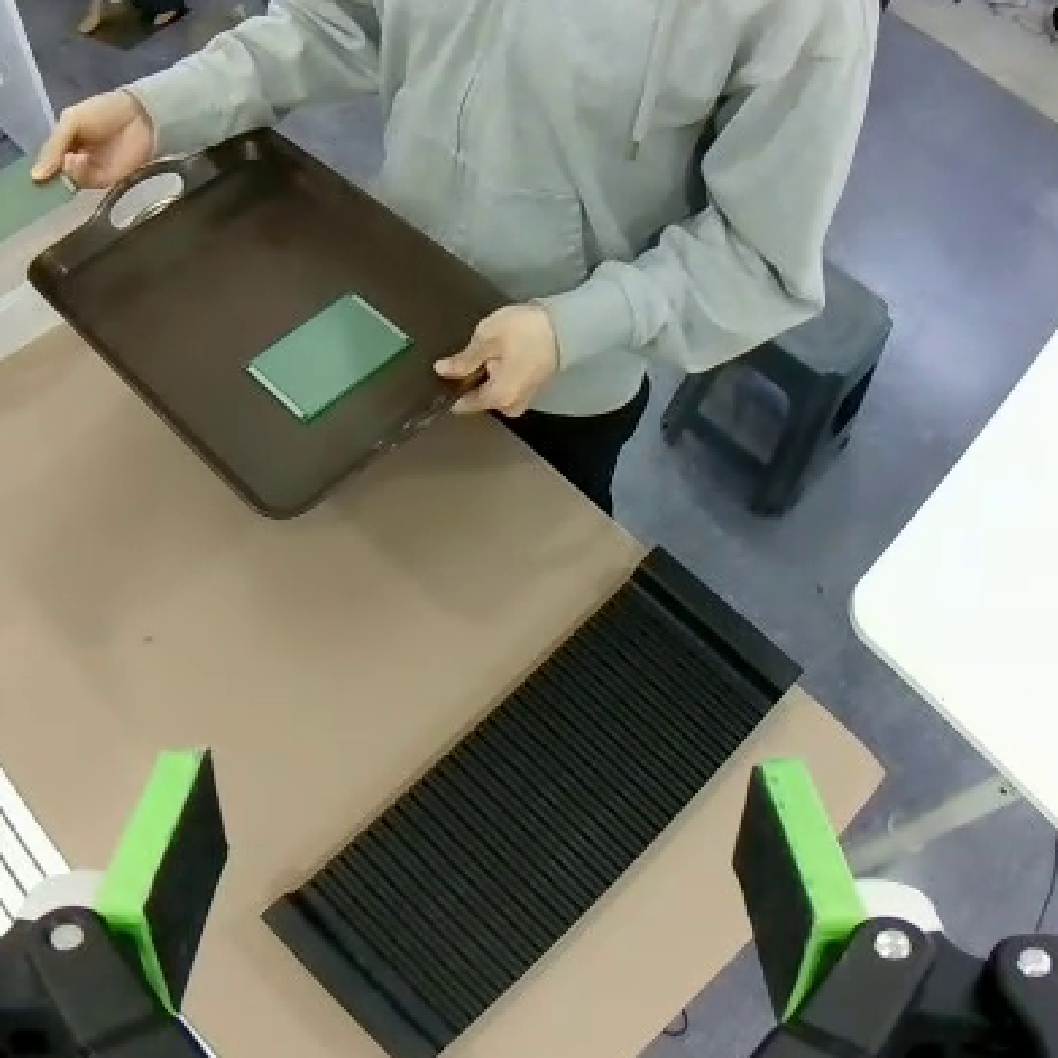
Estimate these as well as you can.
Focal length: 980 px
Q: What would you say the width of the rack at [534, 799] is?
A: Roughly 176mm.
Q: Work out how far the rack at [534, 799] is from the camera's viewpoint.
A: Roughly 800mm.
